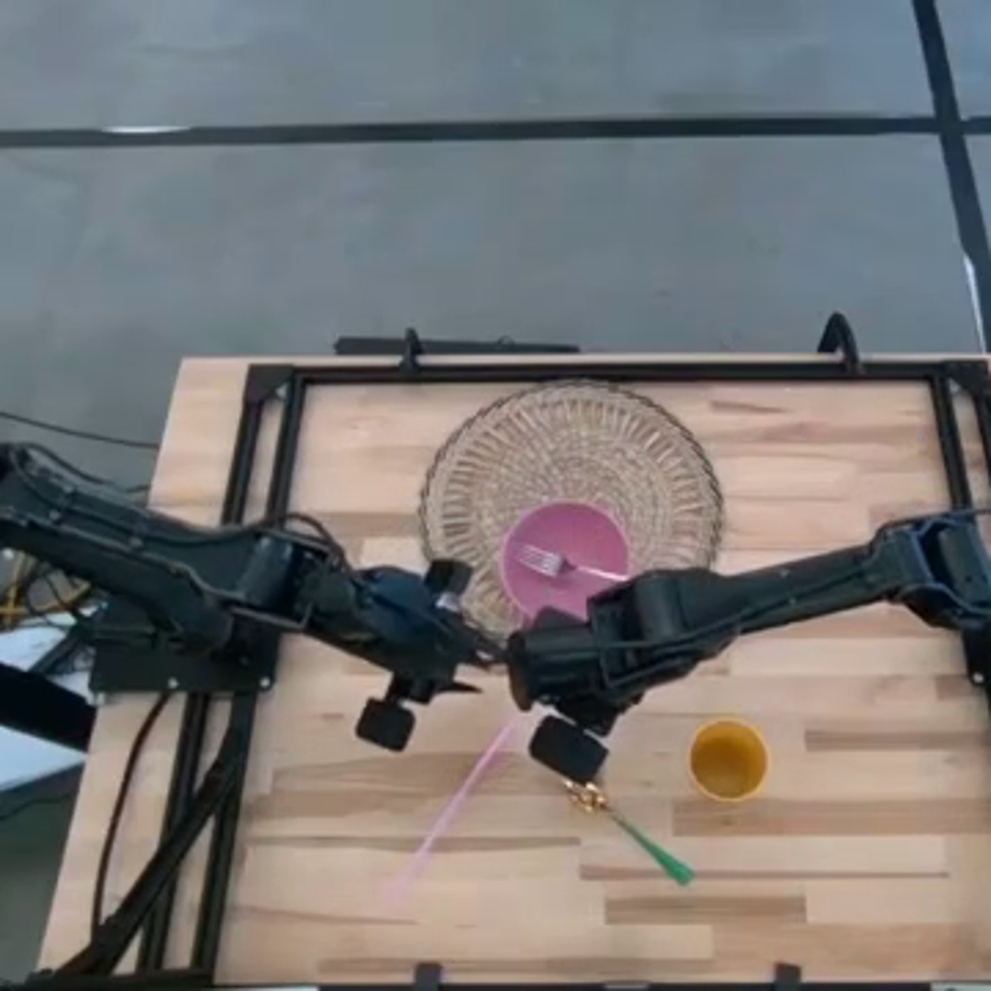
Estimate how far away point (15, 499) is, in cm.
69.2
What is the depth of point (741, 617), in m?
0.651
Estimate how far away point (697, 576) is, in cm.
66.2
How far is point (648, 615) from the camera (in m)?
0.651
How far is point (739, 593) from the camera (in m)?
0.659
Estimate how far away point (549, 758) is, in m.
0.758
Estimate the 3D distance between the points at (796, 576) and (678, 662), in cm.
11.1
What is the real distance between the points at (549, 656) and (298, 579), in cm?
19.8
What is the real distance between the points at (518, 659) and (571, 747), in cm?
12.3
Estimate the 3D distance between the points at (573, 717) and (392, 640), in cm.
17.8
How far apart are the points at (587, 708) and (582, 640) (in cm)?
13.4
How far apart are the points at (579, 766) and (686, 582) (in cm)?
21.4
